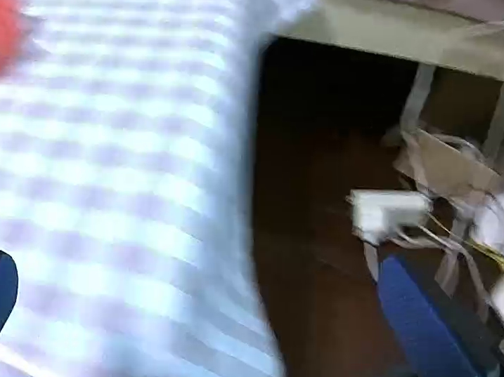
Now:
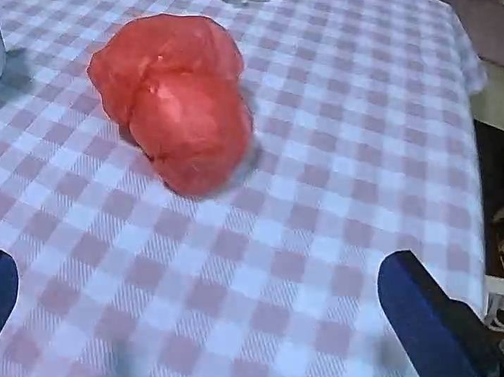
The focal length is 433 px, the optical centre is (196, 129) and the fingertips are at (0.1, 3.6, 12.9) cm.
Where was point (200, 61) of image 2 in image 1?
out of view
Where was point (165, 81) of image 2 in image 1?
out of view
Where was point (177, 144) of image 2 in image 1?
out of view
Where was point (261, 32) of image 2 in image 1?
out of view
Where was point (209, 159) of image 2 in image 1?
out of view
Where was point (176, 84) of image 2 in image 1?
out of view
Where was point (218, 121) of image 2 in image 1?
out of view
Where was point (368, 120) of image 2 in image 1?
[133, 21]
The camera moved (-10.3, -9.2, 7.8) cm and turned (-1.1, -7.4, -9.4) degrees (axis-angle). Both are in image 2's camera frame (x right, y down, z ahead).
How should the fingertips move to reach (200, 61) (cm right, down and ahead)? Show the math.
In image 1: out of view, so can't triangulate
Depth by eye ≈ 22.3 cm
Right of the camera = (x - centre x) * depth / focal length = (200 - 196) * 22.3 / 433 = 0.2 cm
Down from the camera = (y - centre y) * depth / focal length = (61 - 129) * 22.3 / 433 = -3.5 cm
From the fingertips = (right, down, depth) - fingertips = (0.2, -3.5, 22.3) - (0.1, 3.6, 12.9) = (0.1, -7.1, 9.4) cm
If I closed now, would that point be between the fingertips? no
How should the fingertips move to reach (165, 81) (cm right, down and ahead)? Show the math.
In image 1: out of view, so can't triangulate
Depth by eye ≈ 20.9 cm
Right of the camera = (x - centre x) * depth / focal length = (165 - 196) * 20.9 / 433 = -1.5 cm
Down from the camera = (y - centre y) * depth / focal length = (81 - 129) * 20.9 / 433 = -2.3 cm
From the fingertips = (right, down, depth) - fingertips = (-1.5, -2.3, 20.9) - (0.1, 3.6, 12.9) = (-1.6, -5.9, 8.0) cm
If I closed now, would that point be between the fingertips? no
